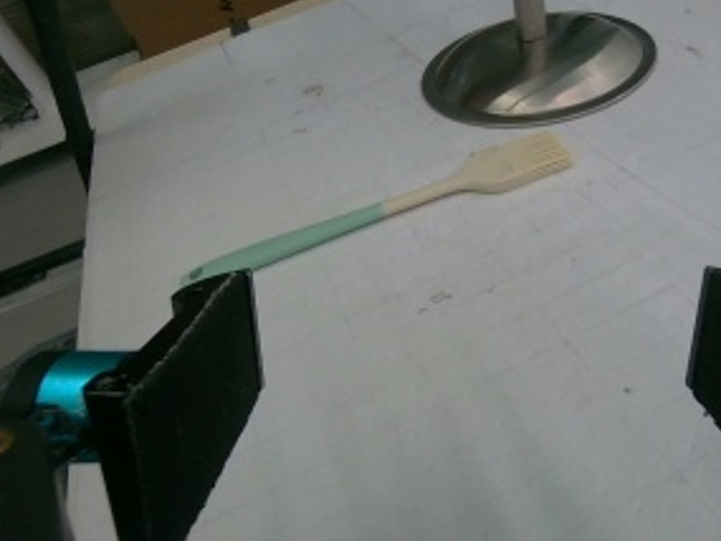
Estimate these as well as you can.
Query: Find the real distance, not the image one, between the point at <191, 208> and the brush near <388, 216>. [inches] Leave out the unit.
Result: 5.1
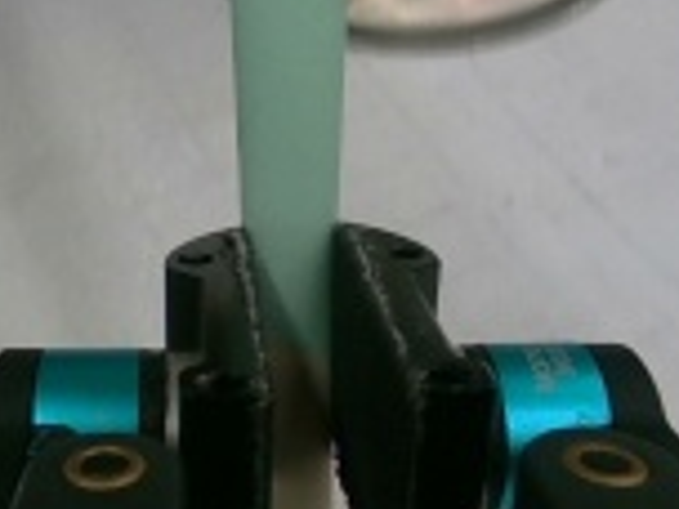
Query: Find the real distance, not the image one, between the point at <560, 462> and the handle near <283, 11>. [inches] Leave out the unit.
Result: 1.9
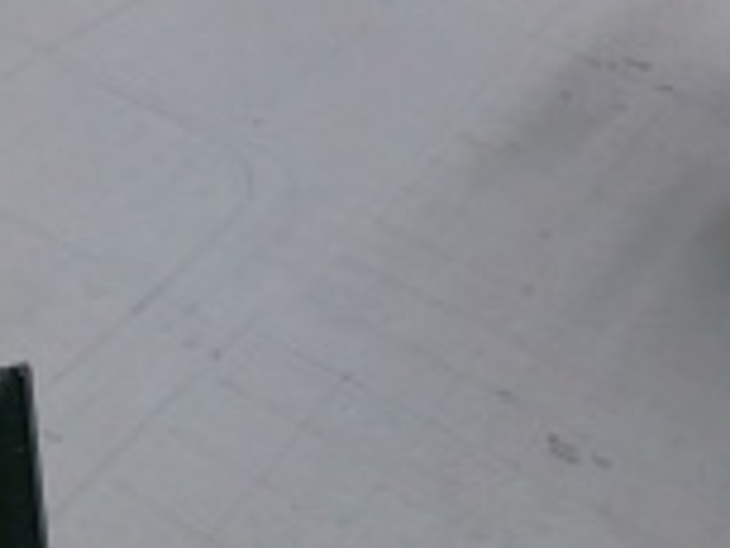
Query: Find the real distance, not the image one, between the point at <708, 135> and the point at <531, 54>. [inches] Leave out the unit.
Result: 2.9
